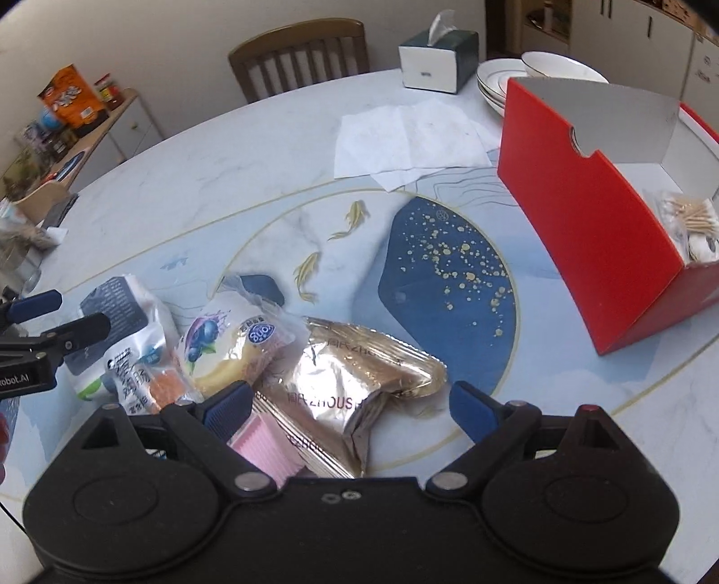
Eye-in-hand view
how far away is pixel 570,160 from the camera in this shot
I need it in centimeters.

17.6

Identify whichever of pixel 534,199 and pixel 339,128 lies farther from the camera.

pixel 339,128

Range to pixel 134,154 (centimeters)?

80.4

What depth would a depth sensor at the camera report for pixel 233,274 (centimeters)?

28.9

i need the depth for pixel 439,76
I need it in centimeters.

38.2

